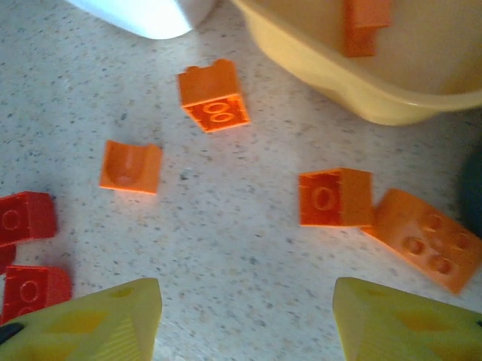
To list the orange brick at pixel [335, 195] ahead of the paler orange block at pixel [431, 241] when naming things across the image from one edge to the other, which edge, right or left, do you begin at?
left
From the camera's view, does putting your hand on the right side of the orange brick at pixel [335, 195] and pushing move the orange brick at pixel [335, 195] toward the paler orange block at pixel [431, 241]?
no
